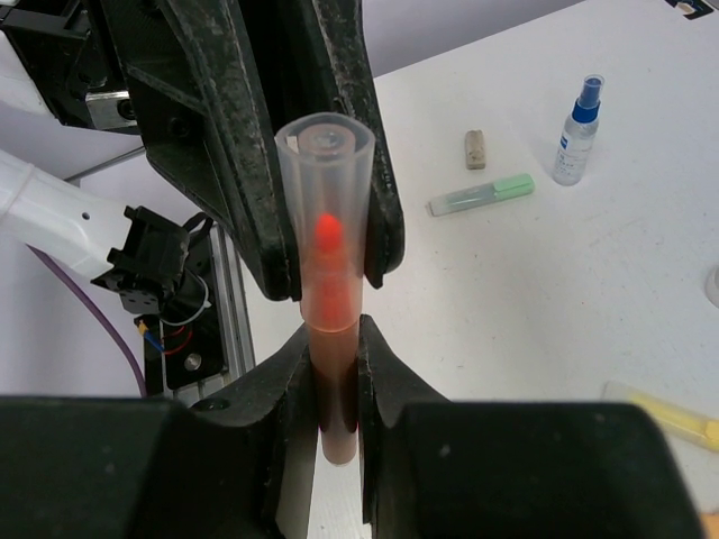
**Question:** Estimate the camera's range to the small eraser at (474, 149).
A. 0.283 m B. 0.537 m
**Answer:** B

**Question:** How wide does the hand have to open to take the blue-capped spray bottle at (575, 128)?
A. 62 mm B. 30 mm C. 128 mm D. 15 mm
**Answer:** B

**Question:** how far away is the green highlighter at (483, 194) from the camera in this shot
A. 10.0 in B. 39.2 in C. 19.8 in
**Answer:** C

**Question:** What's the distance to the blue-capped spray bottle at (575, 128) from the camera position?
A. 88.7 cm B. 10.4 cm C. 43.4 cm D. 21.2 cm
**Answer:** C

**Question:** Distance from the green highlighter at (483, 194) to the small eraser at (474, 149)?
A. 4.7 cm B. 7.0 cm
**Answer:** B

